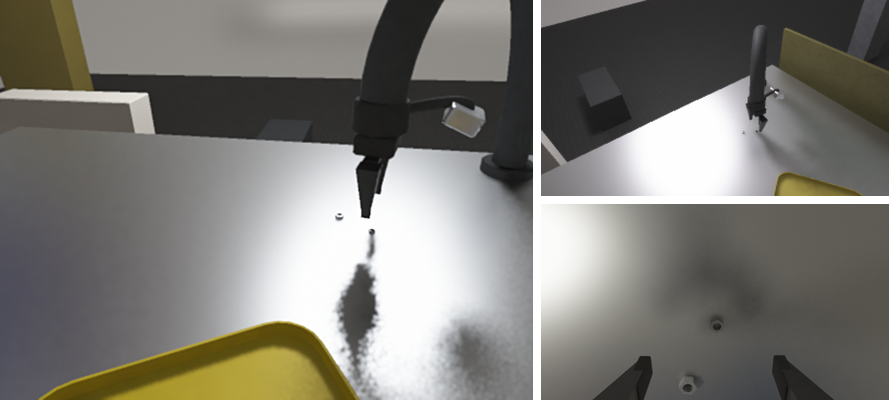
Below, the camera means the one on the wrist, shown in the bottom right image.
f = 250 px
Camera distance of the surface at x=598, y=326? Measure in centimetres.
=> 18.4
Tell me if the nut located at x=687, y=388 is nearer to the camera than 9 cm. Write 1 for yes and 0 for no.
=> 0
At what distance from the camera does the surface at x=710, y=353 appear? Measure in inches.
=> 7.8
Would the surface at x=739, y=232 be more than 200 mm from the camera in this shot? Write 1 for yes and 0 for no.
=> 0
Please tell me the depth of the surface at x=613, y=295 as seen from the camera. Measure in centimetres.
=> 17.5
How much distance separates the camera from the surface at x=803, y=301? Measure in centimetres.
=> 18.4
